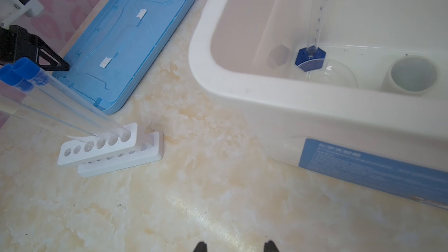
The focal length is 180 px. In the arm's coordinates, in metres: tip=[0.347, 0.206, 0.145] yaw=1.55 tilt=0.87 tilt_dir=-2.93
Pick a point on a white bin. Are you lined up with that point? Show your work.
White bin: at (256, 86)
Going straight down, the gripper lands at: (260, 236)
Gap right in the picture ≈ 0.022 m, after correcting for the viewing angle (in raw pixels, the point is left of the landing spot)
Gap up in the picture ≈ 0.065 m
Picture right, in the arm's axes = (cos(yaw), sin(yaw)) = (cos(1.55), sin(1.55)) = (0.021, 1.000)
Picture up, in the arm's axes = (-sin(yaw), cos(yaw)) = (-1.000, 0.021)
Move = gap right × picture right + gap up × picture up = 0.022 × (0.021, 1.000) + 0.065 × (-1.000, 0.021) = (-0.065, 0.023) m
Goal = tip + move = (0.347, 0.206) + (-0.065, 0.023) = (0.282, 0.229) m
Distance to move = √((-0.065)² + 0.023²) = 0.069 m
Lined up (within 0.02 m)? 0.069 ≥ 0.02, so no
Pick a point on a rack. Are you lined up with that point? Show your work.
Rack: at (109, 148)
Going straight down, the gripper lands at: (260, 236)
Gap right in the picture ≈ -0.203 m
Gap up in the picture ≈ 0.108 m
Picture right, in the arm's axes = (cos(yaw), sin(yaw)) = (cos(1.55), sin(1.55)) = (0.021, 1.000)
Picture up, in the arm's axes = (-sin(yaw), cos(yaw)) = (-1.000, 0.021)
Move = gap right × picture right + gap up × picture up = -0.203 × (0.021, 1.000) + 0.108 × (-1.000, 0.021) = (-0.112, -0.201) m
Goal = tip + move = (0.347, 0.206) + (-0.112, -0.201) = (0.235, 0.005) m
Distance to move = √((-0.112)² + (-0.201)²) = 0.230 m
Lined up (within 0.02 m)? 0.230 ≥ 0.02, so no
